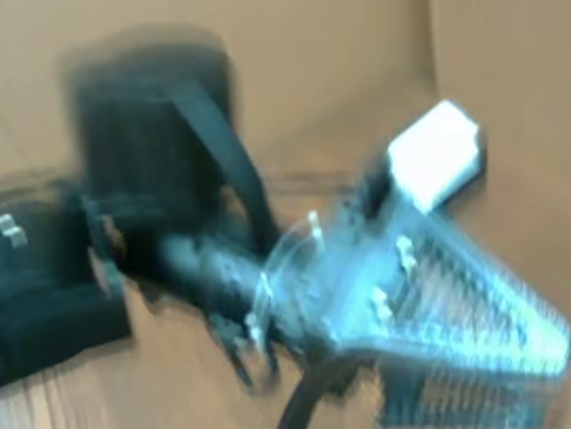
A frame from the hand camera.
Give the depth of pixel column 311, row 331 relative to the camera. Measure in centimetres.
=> 24.1
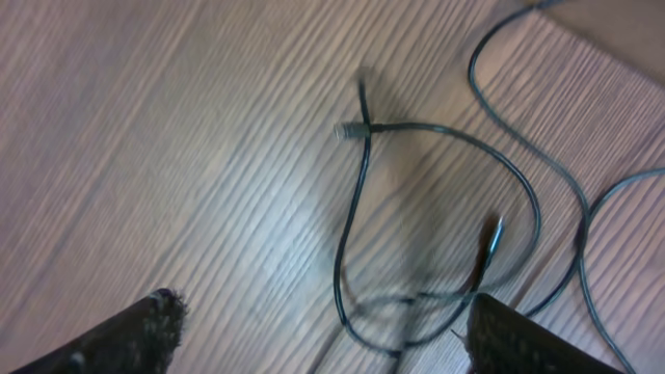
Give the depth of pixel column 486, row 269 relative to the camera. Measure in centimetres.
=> 27.5
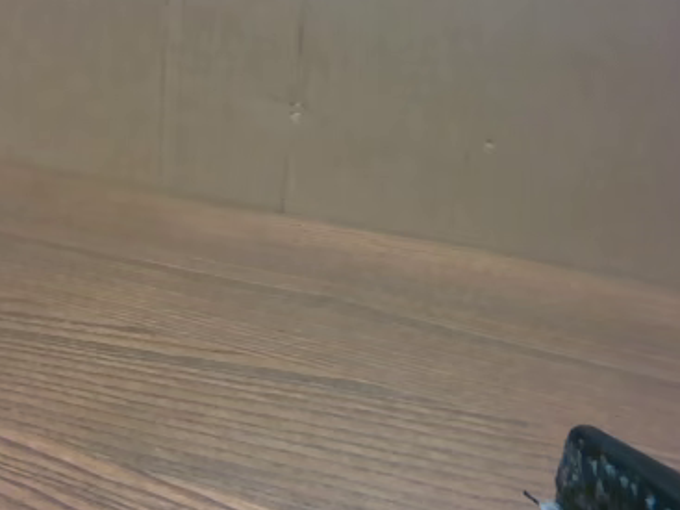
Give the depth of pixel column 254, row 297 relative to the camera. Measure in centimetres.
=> 49.3
